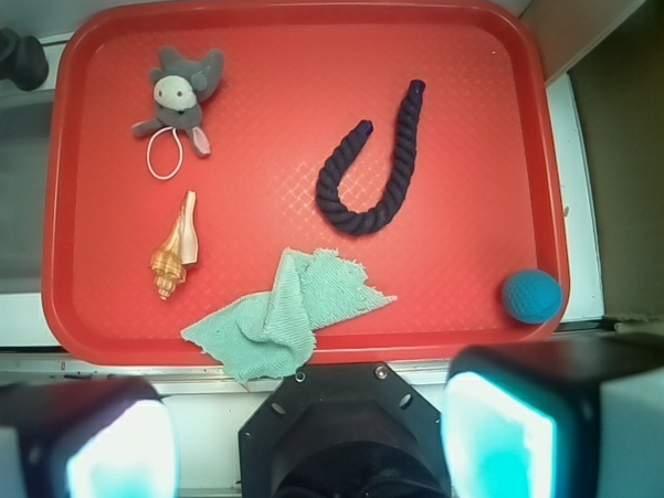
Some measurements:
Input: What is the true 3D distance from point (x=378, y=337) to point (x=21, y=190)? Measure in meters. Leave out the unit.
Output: 0.33
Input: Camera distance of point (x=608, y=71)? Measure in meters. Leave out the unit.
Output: 0.31
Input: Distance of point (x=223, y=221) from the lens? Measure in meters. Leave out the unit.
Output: 0.29
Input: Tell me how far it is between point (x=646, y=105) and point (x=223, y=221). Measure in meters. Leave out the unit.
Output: 0.35
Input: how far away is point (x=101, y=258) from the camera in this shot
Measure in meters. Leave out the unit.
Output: 0.28
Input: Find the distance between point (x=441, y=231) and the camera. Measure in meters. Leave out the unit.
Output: 0.30
